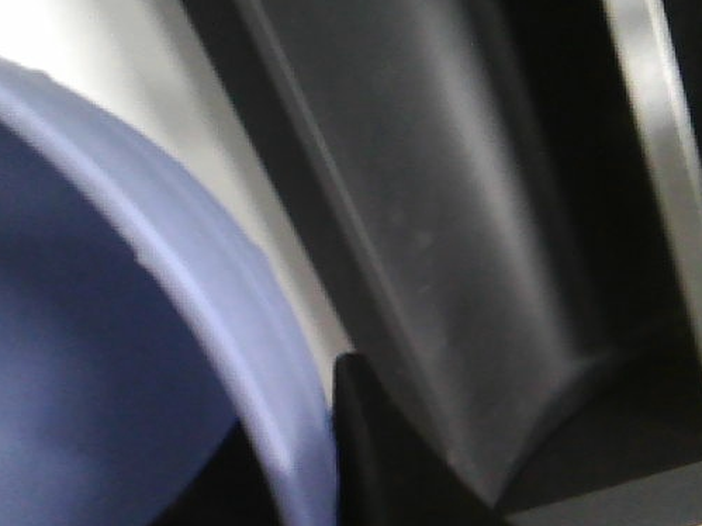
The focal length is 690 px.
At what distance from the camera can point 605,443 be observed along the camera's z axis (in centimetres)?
29.2

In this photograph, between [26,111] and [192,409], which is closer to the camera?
[26,111]

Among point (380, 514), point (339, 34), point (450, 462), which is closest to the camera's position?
point (380, 514)

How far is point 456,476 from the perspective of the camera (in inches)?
3.18

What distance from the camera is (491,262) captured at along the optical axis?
1.018ft

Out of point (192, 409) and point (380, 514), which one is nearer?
point (380, 514)

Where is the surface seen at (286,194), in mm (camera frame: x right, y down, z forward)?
(-24, -25, 255)

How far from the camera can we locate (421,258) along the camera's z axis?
0.297 m

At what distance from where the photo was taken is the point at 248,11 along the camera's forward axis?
8.86 inches

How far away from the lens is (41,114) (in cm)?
7.6

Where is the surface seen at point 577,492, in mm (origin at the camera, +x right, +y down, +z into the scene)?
(89, 90, 283)

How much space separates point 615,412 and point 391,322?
0.101 m

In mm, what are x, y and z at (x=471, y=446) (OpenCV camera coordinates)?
(53, 80, 311)

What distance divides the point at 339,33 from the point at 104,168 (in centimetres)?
19.2

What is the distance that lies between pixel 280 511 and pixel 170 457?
0.264 feet

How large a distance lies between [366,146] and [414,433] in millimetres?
194

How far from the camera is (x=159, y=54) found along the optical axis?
28.6 centimetres

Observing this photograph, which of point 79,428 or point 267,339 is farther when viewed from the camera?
point 79,428

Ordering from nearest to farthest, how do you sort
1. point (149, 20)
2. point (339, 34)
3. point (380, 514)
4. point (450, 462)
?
point (380, 514) < point (339, 34) < point (149, 20) < point (450, 462)

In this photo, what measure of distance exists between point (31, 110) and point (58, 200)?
67 millimetres

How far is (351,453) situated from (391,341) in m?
0.198

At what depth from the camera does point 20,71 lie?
0.095 metres

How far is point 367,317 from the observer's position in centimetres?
28.0
